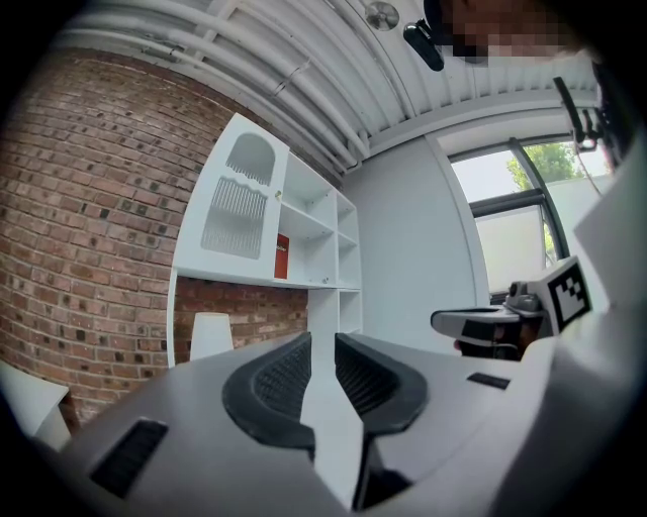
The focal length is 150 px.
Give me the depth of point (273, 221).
The camera sees point (273, 221) at a depth of 0.540 m.

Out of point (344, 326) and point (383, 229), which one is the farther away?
Comparing point (344, 326) with point (383, 229), the object at greater depth is point (383, 229).

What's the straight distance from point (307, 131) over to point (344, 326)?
In the real scene, point (307, 131) and point (344, 326) are separated by 1.639 m, point to point.

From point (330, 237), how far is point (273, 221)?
The distance from point (330, 237) to point (273, 221) is 0.426 m.

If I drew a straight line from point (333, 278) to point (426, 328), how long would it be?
Point (333, 278) and point (426, 328) sit about 0.851 m from each other.

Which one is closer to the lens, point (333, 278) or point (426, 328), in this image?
Out of point (333, 278) and point (426, 328), closest to the camera is point (333, 278).

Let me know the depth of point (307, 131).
The estimated depth of point (307, 131) from the camera is 1.126 m.

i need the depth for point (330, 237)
The distance between the lens and point (330, 237) is 0.901 m.

